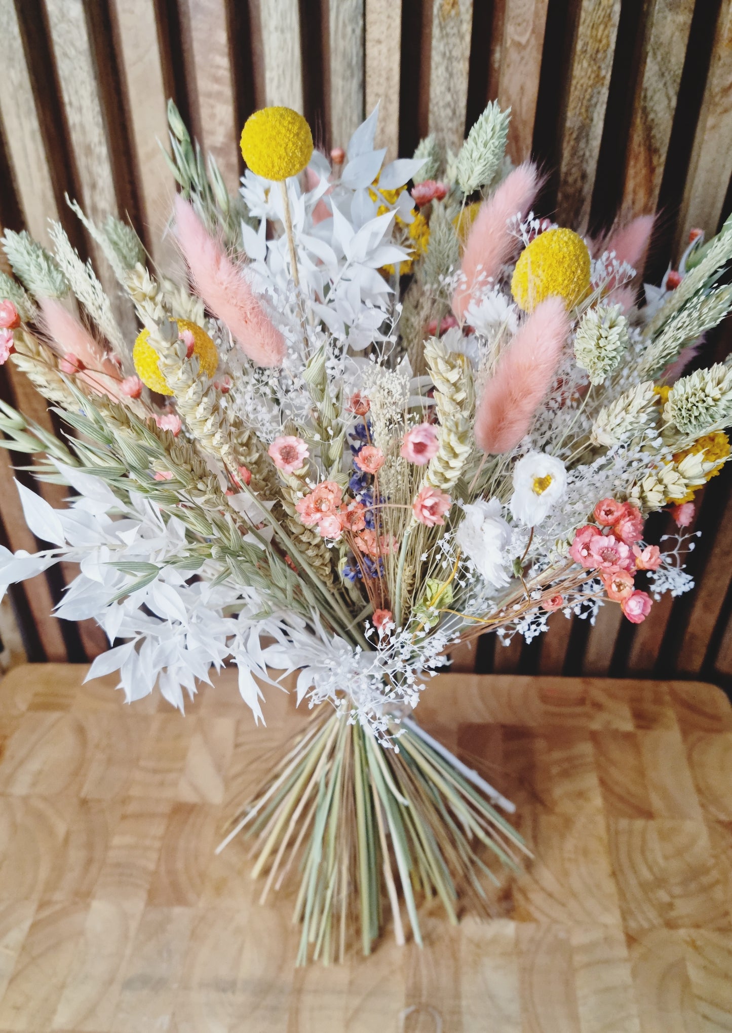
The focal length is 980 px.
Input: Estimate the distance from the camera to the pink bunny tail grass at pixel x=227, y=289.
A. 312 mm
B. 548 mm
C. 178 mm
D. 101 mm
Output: A
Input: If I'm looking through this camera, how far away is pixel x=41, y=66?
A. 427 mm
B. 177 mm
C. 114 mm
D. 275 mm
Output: A
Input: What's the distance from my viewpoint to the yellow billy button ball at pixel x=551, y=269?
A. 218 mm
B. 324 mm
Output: B
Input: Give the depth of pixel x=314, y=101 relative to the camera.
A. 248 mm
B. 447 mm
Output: B
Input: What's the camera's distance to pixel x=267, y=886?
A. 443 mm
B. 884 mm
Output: A
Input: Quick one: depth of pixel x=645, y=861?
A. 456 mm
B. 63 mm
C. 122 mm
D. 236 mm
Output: A
